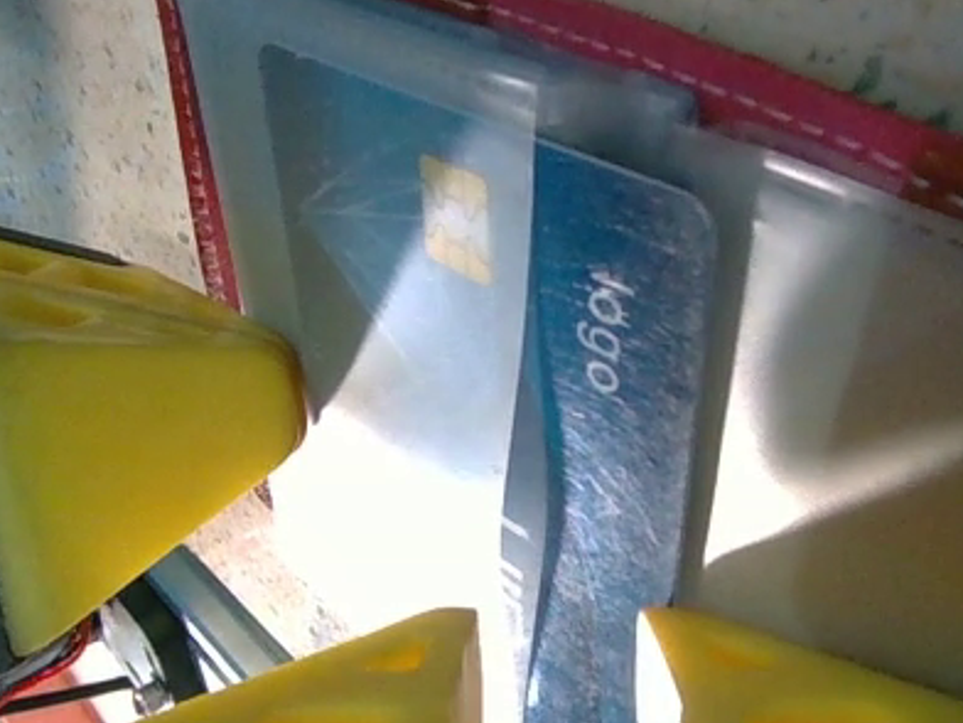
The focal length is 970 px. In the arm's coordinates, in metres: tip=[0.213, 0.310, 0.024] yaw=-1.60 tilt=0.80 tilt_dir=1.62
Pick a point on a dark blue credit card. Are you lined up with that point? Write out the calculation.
Dark blue credit card: pixel (617, 411)
Spot straight below the gripper: (611, 615)
Offset right in the image: about 0.000 m
Offset up in the image: about 0.026 m
Image right, in the arm's axes = (cos(yaw), sin(yaw)) = (cos(-1.60), sin(-1.60)) = (-0.029, -1.000)
Image up, in the arm's axes = (-sin(yaw), cos(yaw)) = (1.000, -0.029)
Move = offset right * image right + offset up * image up = 0.000 * (-0.029, -1.000) + 0.026 * (1.000, -0.029) = (0.026, -0.001) m
New position = tip + move = (0.213, 0.310) + (0.026, -0.001) = (0.239, 0.309) m
Length of the move = sqrt(0.026^2 + (-0.001)^2) = 0.026 m
Lined up (within 0.02 m)? 0.026 >= 0.02, so no
